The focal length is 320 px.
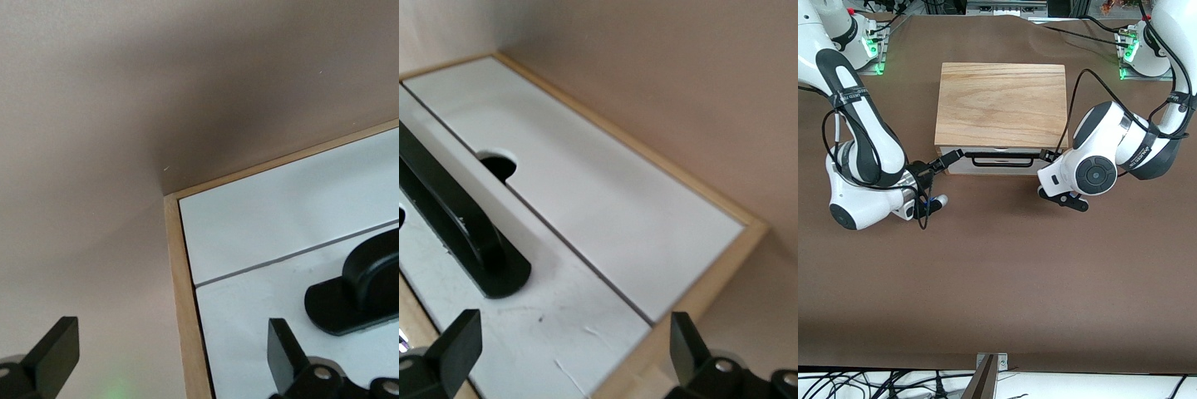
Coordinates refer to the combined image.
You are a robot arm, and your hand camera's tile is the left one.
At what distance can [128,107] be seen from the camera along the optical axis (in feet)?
0.785

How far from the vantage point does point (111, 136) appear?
0.250 m

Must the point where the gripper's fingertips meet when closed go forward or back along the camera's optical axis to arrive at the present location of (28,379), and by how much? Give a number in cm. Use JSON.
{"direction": "back", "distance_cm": 6.1}

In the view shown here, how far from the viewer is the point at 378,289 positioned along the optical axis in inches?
6.54

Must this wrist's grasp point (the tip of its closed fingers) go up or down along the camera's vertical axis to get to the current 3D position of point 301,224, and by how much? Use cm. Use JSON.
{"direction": "up", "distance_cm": 4.6}

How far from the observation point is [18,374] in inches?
4.00

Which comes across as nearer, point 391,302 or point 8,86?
point 391,302

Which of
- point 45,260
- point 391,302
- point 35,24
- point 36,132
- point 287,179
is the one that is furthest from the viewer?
point 45,260

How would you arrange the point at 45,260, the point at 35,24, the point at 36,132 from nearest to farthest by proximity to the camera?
the point at 35,24, the point at 36,132, the point at 45,260

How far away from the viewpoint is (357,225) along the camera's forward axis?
219 mm

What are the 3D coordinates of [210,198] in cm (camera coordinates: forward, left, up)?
(27.6, -0.9, 0.1)

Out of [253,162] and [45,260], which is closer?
[253,162]

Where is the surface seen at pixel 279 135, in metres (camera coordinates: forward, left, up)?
(0.273, -0.067, 0.054)

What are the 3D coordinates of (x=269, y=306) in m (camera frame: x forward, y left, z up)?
(0.194, -0.042, -0.064)

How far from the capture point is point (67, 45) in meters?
0.210

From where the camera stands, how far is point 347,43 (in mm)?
239

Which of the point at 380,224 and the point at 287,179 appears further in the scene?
the point at 287,179

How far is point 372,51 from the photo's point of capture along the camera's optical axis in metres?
0.245

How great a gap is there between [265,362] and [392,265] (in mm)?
82

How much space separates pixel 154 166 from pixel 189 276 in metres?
0.098

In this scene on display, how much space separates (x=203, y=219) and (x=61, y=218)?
128 mm

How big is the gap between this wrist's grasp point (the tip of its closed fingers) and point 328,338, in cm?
8.4

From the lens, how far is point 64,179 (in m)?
0.263

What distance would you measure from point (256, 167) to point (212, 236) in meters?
0.079

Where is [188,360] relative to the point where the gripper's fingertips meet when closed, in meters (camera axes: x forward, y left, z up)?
(0.017, -0.006, -0.027)

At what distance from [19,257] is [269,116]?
0.260 m

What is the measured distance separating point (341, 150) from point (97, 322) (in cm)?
31.3
